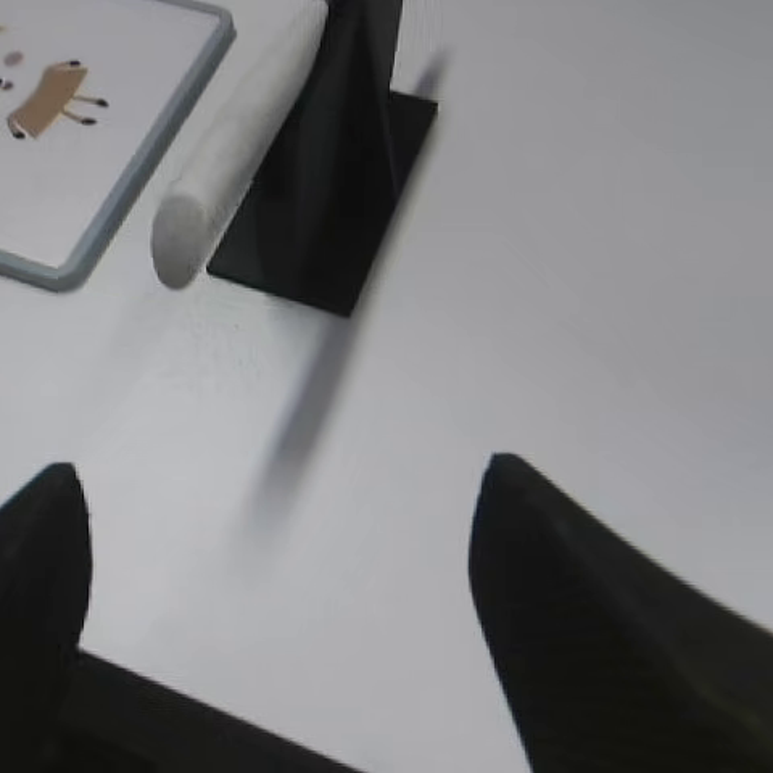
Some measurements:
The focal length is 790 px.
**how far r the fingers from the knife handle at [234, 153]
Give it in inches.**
6 in.

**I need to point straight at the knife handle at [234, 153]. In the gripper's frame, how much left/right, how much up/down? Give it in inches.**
1 in to the left; 1 in up.

